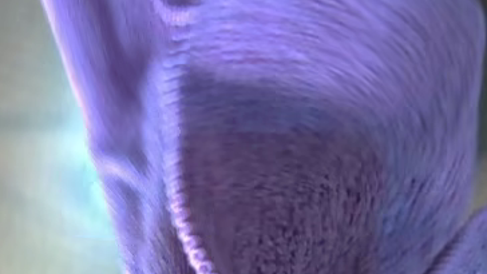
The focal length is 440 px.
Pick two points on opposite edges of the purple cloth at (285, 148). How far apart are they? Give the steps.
Actual span: about 19.1 cm
Edges: (108, 201), (480, 90)
Span in pixels = sqrt((480 - 108)^2 + (201 - 90)^2) = 388 px
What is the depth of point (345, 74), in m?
0.18
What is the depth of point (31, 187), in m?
0.26
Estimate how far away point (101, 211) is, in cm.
25.8
